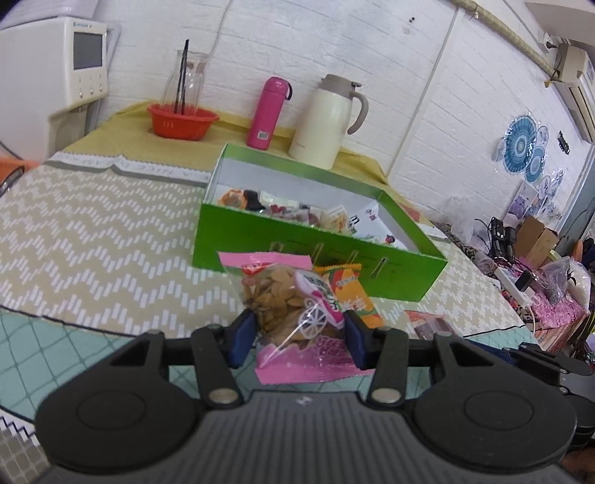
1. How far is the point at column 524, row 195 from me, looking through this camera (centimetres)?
The depth is 119.6 centimetres.
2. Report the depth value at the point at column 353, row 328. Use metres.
About 0.119 metres.
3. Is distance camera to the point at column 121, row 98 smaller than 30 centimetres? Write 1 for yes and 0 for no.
0
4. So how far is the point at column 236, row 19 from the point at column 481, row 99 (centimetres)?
Approximately 92.7 centimetres.
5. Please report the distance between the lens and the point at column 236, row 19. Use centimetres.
Depth: 53.5 centimetres.
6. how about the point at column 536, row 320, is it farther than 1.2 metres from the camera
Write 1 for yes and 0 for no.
0
